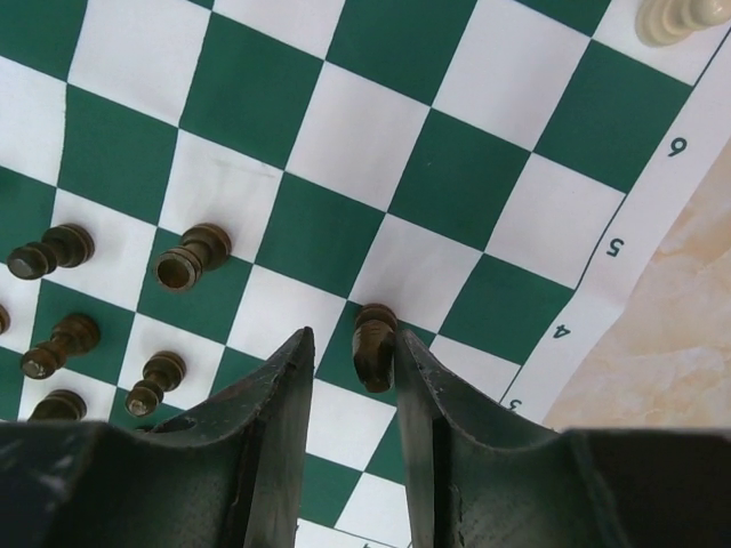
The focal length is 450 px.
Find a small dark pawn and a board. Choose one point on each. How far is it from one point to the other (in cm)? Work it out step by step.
Small dark pawn: at (64, 246), depth ≈ 15.2 cm
Board: at (475, 166), depth ≈ 15.0 cm
Gap across the image ≈ 14.3 cm
Depth gap = 15.2 - 15.0 = 0.2 cm
Distance = sqrt(gap across the image^2 + depth gap^2) = sqrt(14.3^2 + 0.2^2) = 14.3 cm
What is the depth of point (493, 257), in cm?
16.1
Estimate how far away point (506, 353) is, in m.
0.175
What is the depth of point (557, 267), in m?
0.162
